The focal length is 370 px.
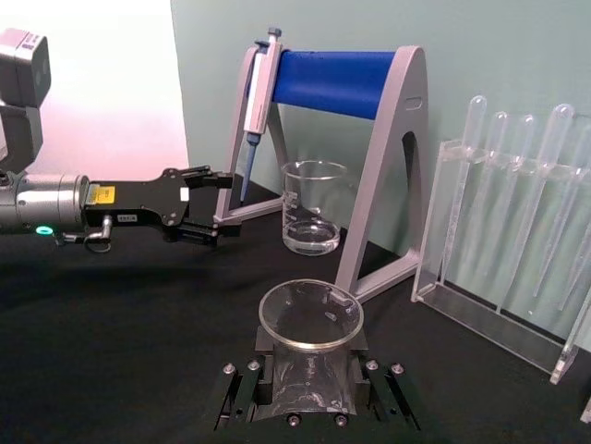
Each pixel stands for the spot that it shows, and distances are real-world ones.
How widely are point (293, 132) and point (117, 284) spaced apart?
377mm

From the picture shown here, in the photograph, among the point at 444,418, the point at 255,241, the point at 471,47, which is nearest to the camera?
the point at 444,418

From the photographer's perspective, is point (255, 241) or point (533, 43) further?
point (255, 241)

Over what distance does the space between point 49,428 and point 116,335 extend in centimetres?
10.0

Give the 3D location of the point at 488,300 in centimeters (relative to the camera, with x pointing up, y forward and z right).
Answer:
(-9.1, 42.4, 23.0)

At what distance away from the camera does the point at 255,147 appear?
1.688 ft

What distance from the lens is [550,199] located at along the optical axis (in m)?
0.34

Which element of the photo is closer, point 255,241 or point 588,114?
point 588,114

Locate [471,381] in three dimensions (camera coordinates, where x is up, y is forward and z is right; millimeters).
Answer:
(-141, 320, 158)

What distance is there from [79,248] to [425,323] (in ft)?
1.55

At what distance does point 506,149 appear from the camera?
1.074 ft

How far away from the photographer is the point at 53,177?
1.106ft

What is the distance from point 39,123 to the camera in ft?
0.95

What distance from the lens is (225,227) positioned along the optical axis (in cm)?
36.0

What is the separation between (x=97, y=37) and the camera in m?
0.82

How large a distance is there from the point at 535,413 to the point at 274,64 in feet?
1.51

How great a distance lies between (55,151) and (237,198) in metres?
0.53

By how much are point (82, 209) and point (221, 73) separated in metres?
0.55

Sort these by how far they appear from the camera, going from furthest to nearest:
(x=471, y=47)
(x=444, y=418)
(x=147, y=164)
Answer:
(x=147, y=164) > (x=471, y=47) > (x=444, y=418)

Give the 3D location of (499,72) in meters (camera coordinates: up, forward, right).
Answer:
(0.150, 0.361, 0.206)

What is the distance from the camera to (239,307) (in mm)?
406

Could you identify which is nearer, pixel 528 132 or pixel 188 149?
pixel 528 132

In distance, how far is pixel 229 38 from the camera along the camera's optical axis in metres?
0.73
